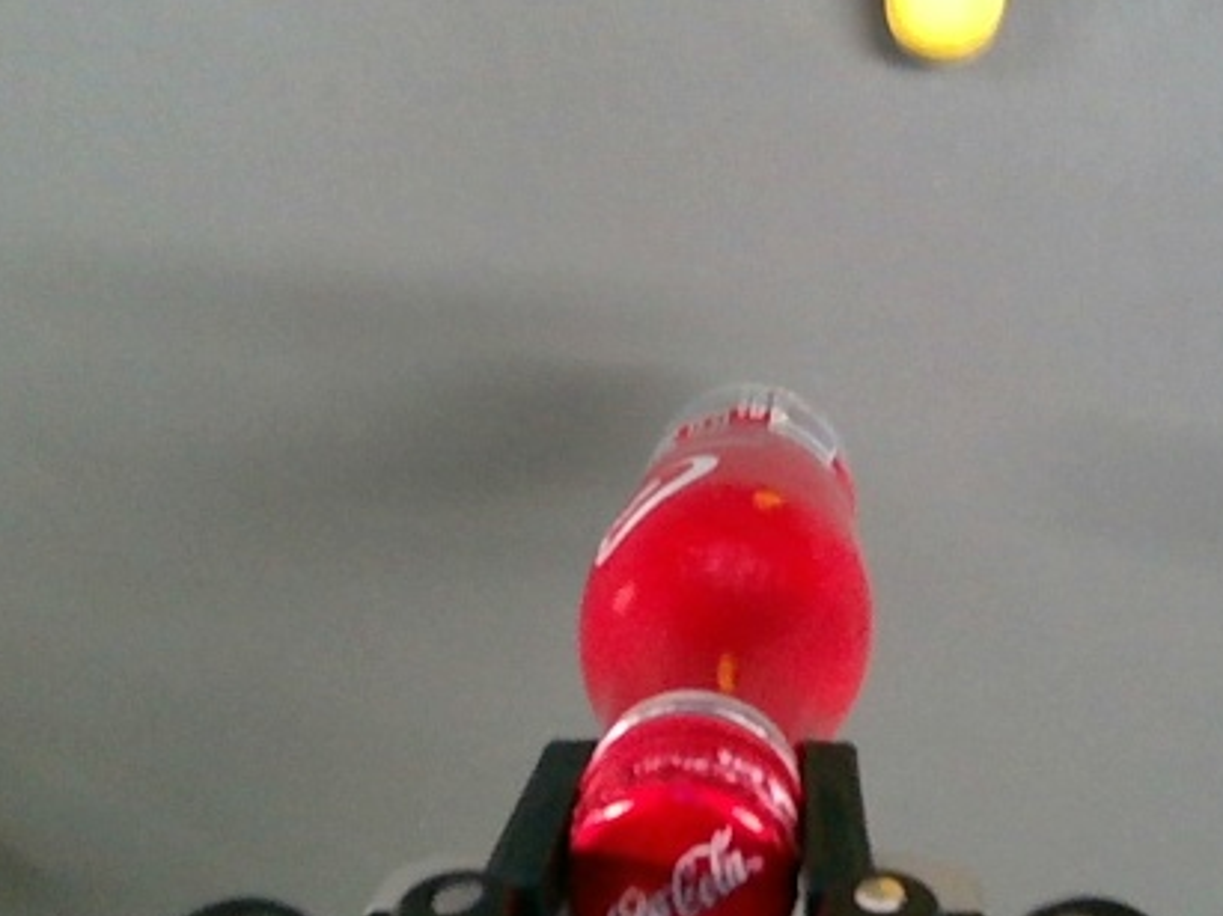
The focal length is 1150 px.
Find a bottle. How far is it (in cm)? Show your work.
Pixel: (724, 629)
Opposite edges: (584, 676), (857, 689)
Size in the image = sqrt((857 - 584)**2 + (689 - 676)**2) = 273 px
Physical size ~ 4.2 cm
Depth = focal length * physical size / size in the image = 1150 * 4.2 / 273 = 17.7 cm
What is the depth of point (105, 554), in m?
0.520
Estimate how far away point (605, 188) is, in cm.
46.6
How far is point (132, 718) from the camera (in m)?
0.546
